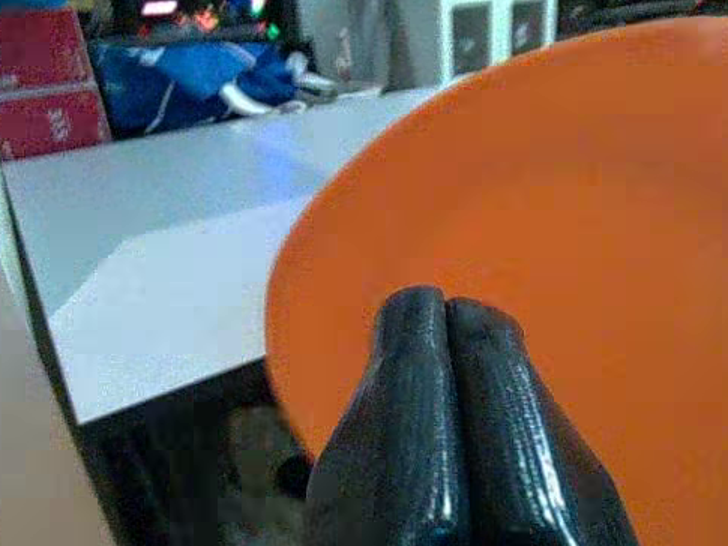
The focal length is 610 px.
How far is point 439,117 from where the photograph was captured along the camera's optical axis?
0.20m

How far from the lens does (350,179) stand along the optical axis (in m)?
0.20

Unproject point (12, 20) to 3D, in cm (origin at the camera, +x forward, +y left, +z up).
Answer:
(85.9, 48.1, 34.7)

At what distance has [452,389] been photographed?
2.87 inches

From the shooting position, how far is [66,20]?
88.1 centimetres

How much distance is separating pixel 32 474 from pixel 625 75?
0.47 metres

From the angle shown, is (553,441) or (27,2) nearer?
(553,441)

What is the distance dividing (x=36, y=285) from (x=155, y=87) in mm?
607

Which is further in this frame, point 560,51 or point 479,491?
point 560,51

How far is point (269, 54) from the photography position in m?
1.16

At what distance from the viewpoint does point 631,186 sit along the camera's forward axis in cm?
19.2

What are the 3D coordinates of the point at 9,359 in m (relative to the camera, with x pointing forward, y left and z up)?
(0.409, 0.232, -0.057)

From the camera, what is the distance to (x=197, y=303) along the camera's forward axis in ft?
1.44

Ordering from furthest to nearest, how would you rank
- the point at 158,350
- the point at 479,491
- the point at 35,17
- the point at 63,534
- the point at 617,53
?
the point at 35,17
the point at 63,534
the point at 158,350
the point at 617,53
the point at 479,491

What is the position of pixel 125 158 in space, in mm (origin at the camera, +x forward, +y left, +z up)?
(862, 329, 159)

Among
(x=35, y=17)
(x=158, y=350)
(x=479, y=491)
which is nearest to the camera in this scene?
(x=479, y=491)

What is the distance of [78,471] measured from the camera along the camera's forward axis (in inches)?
18.40

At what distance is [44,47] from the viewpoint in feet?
2.87

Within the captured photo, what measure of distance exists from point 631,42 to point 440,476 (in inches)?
6.26

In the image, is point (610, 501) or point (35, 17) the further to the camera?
point (35, 17)

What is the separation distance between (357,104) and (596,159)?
85.6 cm

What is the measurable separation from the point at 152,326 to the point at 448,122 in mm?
291
